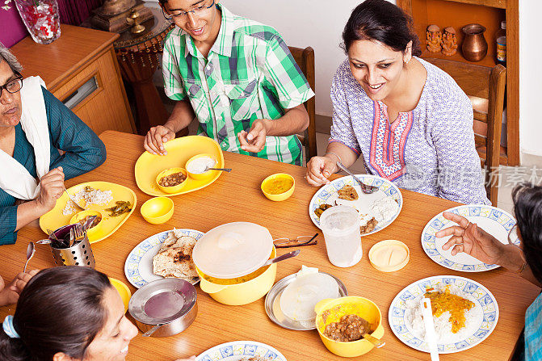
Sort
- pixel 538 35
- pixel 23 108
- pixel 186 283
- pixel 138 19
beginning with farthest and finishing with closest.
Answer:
pixel 138 19 > pixel 538 35 > pixel 23 108 > pixel 186 283

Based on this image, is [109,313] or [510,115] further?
[510,115]

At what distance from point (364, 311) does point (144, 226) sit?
0.85 meters

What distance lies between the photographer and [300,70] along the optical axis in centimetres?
241

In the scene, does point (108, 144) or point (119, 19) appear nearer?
point (108, 144)

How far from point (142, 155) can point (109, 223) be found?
383mm

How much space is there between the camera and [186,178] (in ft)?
6.92

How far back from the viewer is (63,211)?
2.09m

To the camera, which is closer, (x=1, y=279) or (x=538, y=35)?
(x=1, y=279)

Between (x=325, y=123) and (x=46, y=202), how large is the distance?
7.44 ft

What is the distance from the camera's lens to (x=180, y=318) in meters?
1.54

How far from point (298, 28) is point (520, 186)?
8.25 ft

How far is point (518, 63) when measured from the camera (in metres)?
3.03

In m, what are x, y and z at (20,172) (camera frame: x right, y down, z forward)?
(-0.95, -0.03, 2.19)

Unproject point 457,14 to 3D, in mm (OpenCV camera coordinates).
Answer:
(1011, -902, 3169)

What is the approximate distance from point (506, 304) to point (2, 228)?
62.2 inches

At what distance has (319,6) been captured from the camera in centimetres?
342

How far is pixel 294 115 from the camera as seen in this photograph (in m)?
2.41

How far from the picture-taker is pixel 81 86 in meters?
3.20

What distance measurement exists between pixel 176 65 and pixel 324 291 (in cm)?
135

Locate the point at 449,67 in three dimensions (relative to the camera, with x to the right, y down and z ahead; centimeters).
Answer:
(69, -44, 226)

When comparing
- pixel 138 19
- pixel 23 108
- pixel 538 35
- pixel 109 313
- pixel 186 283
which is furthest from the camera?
pixel 138 19

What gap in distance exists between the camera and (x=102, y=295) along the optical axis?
134 centimetres
